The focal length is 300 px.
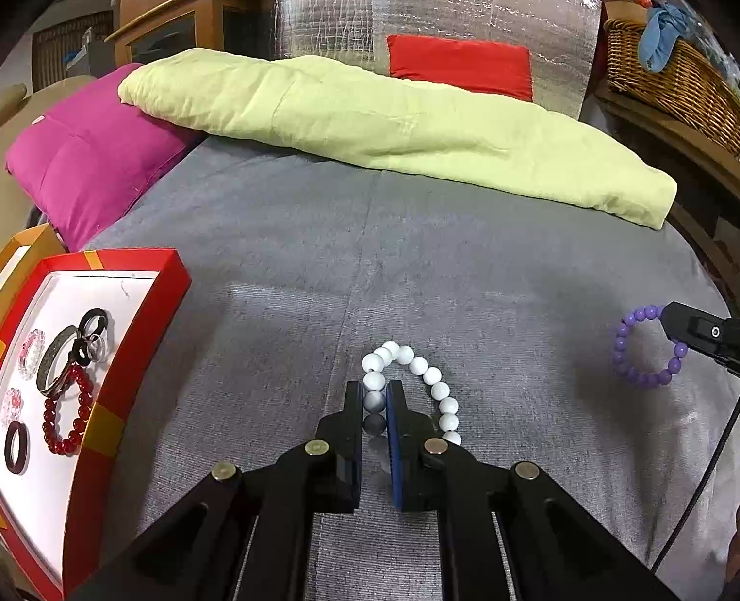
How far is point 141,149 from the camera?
28.3cm

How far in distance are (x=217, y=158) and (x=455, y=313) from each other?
0.37 m

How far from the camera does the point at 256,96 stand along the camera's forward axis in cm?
27.5

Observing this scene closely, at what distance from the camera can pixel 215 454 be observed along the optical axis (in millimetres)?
117

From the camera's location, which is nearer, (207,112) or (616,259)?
(616,259)

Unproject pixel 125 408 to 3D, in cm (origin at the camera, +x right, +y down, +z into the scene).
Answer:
(-13.9, 6.0, 11.9)

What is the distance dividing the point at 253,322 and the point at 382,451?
108 millimetres

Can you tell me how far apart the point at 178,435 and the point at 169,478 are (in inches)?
0.97

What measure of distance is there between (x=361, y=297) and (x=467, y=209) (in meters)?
0.16

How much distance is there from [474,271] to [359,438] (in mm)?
164

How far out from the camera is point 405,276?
0.678ft

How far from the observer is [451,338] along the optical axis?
0.17 metres

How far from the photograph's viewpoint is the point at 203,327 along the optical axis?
6.65 inches

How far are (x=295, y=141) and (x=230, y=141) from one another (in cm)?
12.2

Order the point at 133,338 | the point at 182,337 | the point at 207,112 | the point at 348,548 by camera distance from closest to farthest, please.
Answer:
1. the point at 348,548
2. the point at 133,338
3. the point at 182,337
4. the point at 207,112

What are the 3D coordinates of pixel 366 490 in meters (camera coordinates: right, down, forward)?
(-0.002, 0.083, 0.112)

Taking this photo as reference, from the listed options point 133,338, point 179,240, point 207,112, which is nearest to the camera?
point 133,338

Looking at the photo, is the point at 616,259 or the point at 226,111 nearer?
the point at 616,259

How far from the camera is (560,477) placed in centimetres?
10.9

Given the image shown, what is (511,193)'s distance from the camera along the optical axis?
321 mm

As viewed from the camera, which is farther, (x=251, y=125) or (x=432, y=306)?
(x=251, y=125)

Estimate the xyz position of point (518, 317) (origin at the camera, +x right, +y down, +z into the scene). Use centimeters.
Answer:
(9.9, 1.1, 18.2)

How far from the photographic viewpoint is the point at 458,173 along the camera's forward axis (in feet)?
1.05
